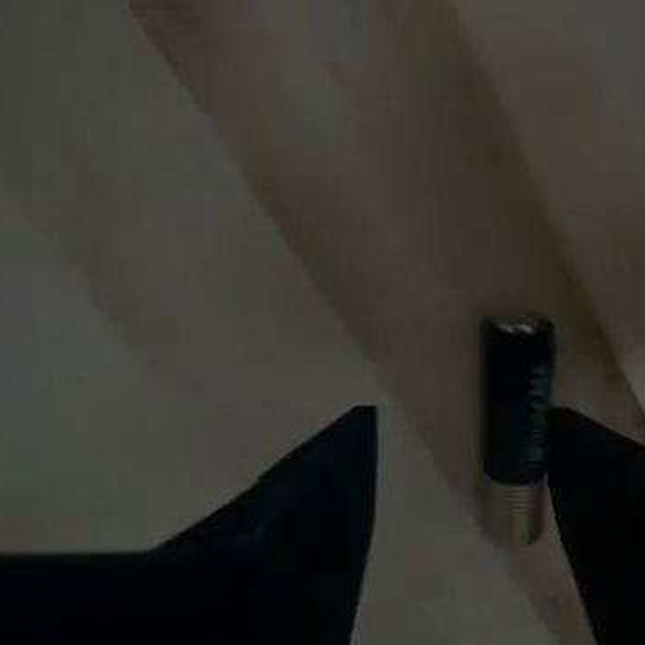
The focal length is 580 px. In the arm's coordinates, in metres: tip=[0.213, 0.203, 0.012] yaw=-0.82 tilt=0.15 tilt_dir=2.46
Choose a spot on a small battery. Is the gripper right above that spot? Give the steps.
Small battery: at (518, 339)
Spot straight below the gripper: (470, 388)
Error right in the picture ≈ 0.010 m
Error up in the picture ≈ 0.014 m
Picture right, in the arm's axes = (cos(yaw), sin(yaw)) = (cos(-0.82), sin(-0.82)) = (0.682, -0.731)
Picture up, in the arm's axes = (-sin(yaw), cos(yaw)) = (0.731, 0.682)
Move = error right × picture right + error up × picture up = 0.010 × (0.682, -0.731) + 0.014 × (0.731, 0.682) = (0.017, 0.002) m
Target = tip + move = (0.213, 0.203) + (0.017, 0.002) = (0.230, 0.205) m
Length of the move = √(0.017² + 0.002²) = 0.017 m
Lined up (within 0.02 m)? 0.017 < 0.02, so yes
